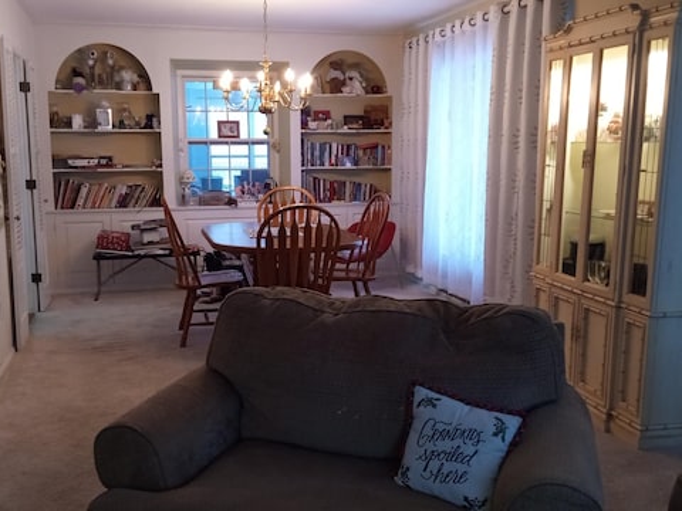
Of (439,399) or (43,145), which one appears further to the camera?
(43,145)

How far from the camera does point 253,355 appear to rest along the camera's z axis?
2172mm

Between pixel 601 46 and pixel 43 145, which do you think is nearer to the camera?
pixel 601 46

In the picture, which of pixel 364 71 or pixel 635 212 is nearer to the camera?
pixel 635 212

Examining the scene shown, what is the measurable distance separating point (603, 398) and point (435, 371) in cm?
164

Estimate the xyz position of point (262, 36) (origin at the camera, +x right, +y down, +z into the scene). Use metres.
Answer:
(-0.72, -2.00, 6.53)

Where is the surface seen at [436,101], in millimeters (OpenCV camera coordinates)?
(803, -1292, 6029)

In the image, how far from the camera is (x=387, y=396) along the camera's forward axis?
2.03 m

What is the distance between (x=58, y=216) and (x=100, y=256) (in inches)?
24.4

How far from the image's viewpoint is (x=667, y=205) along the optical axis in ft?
9.70

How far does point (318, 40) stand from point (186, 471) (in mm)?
5420

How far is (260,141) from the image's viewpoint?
6.96 meters

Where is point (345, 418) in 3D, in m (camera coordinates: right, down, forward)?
(0.01, 0.46, 2.05)

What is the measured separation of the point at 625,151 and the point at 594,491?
6.35 feet

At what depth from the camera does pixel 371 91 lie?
694 cm

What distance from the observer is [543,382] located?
1970mm

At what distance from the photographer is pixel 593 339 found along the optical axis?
335 cm

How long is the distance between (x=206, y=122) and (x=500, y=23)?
305cm

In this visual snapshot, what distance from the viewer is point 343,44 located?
6.71 metres

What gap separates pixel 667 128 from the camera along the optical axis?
2.90m

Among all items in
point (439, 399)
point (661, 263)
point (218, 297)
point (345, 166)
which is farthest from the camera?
point (345, 166)

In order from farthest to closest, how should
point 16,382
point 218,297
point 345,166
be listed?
1. point 345,166
2. point 218,297
3. point 16,382

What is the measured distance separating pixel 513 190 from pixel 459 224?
92cm
